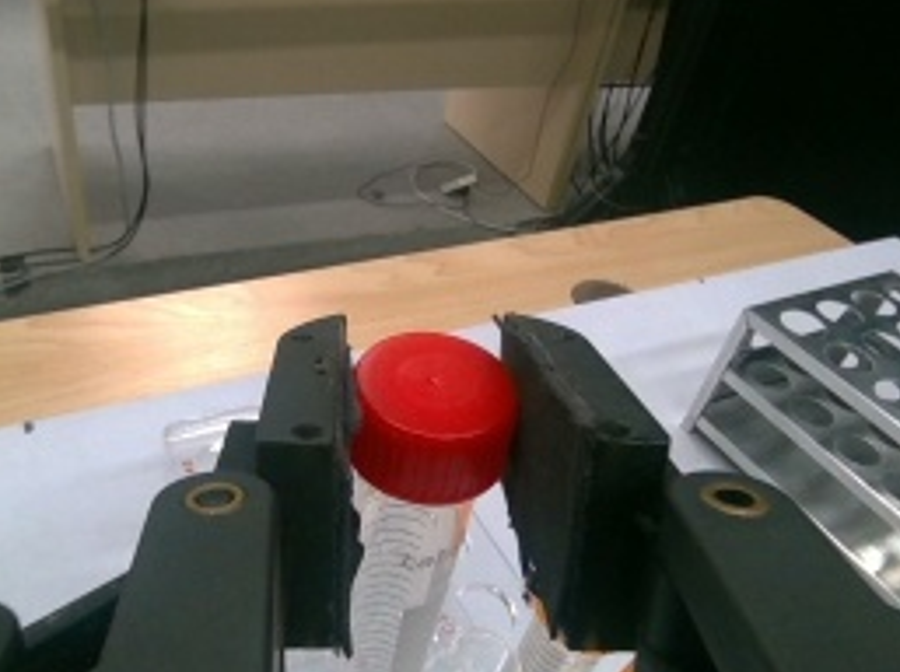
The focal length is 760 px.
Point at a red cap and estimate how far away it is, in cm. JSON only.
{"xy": [435, 393], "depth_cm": 10.3}
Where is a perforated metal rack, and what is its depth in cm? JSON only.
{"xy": [873, 404], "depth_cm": 28.5}
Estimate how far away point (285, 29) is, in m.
1.418
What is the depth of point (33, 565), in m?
0.277
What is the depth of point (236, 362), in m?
0.402
